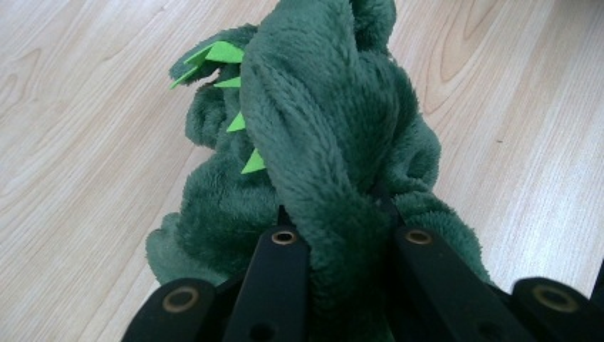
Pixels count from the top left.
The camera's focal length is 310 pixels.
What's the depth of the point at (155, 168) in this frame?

Close to 20.7 cm.

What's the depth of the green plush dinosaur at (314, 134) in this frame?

Close to 6.9 cm.

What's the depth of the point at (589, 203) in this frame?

Close to 19.5 cm.

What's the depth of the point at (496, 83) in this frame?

Close to 21.4 cm.

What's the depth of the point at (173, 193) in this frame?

Close to 20.3 cm.

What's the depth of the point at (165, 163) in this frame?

Close to 20.8 cm.

